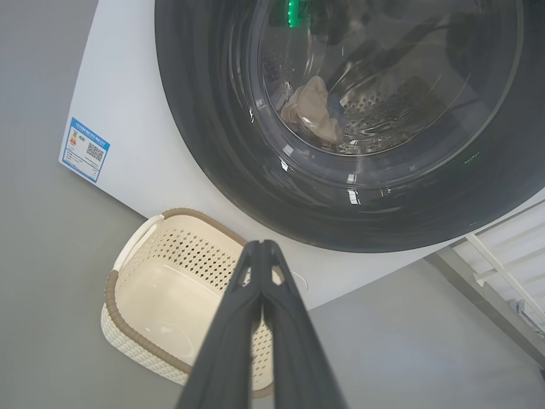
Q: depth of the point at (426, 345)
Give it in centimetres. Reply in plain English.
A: Looking through the camera, the point at (426, 345) is about 92 cm away.
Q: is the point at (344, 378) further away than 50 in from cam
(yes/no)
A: no
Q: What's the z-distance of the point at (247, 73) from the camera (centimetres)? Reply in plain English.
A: Measured from the camera, the point at (247, 73) is 33 cm away.
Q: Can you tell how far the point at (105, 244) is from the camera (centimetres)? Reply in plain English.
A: Relative to the camera, the point at (105, 244) sits at a depth of 48 cm.
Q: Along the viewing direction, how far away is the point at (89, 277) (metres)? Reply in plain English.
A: The camera sees the point at (89, 277) at a depth of 0.44 m.
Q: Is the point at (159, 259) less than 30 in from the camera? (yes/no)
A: yes
